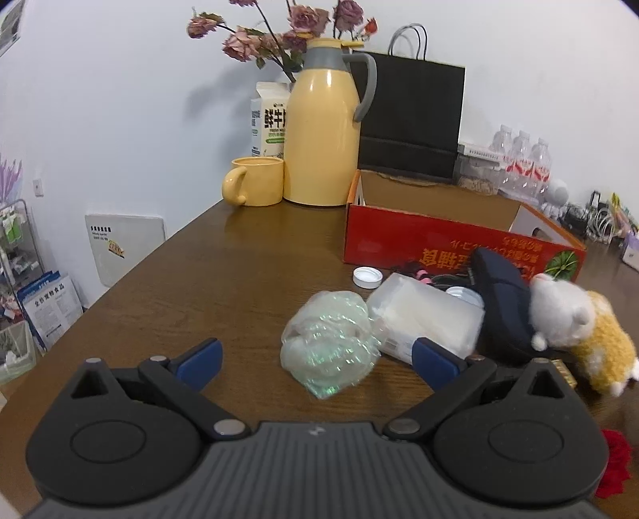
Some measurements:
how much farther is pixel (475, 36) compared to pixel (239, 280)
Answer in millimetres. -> 212 mm
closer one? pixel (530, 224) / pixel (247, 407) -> Pixel (247, 407)
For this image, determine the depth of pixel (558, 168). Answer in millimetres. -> 625 mm
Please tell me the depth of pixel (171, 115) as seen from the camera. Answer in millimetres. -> 723 mm
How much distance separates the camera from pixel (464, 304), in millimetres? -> 211 mm
